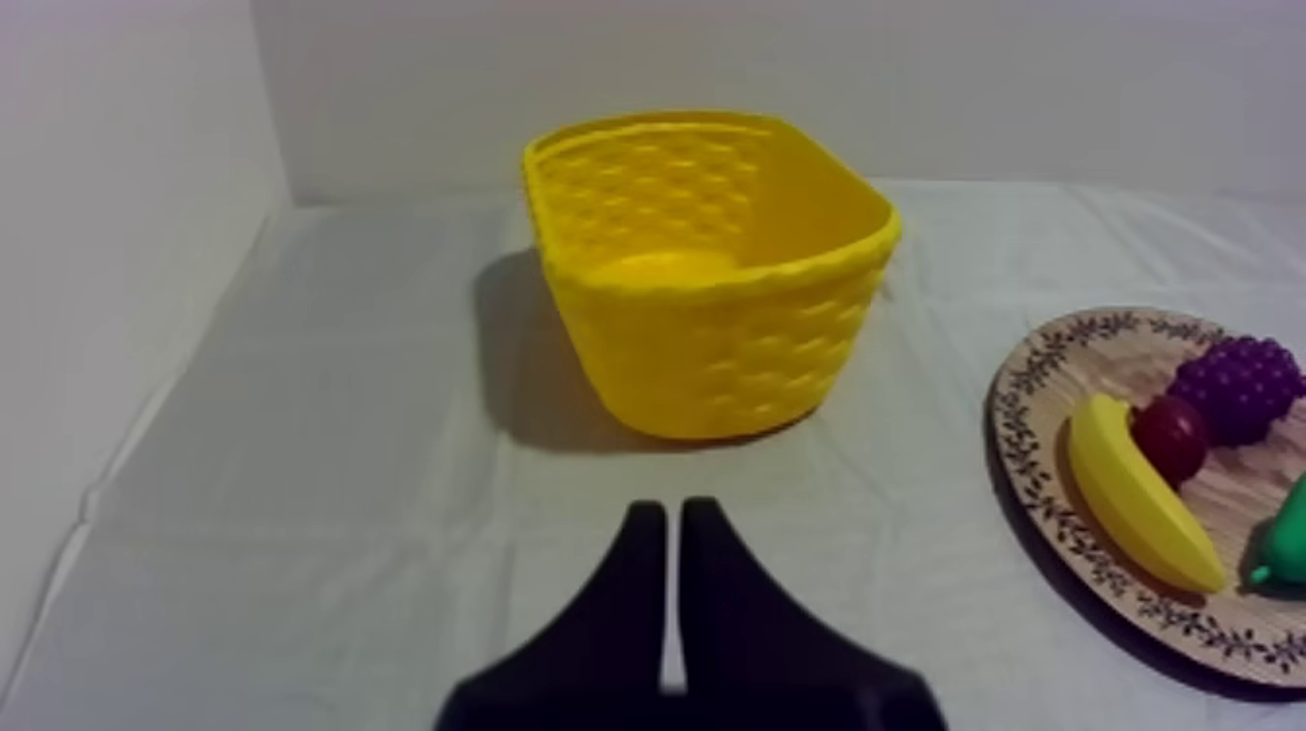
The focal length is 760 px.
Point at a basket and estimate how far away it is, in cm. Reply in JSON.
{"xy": [718, 238], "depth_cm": 56.4}
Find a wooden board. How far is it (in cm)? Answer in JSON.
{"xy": [1112, 350], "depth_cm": 45.7}
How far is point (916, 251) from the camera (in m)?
0.58
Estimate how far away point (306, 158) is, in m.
0.66
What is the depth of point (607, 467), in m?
0.40
